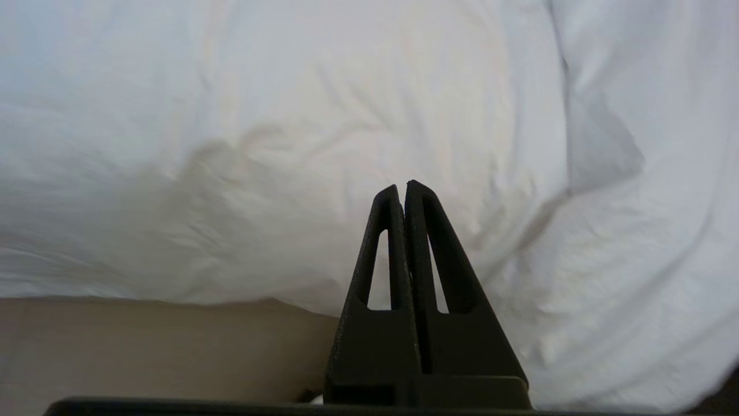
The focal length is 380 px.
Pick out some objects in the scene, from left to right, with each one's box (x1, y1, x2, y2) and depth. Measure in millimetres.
1. white blanket: [0, 0, 739, 411], 447 mm
2. white pillow: [0, 0, 567, 314], 325 mm

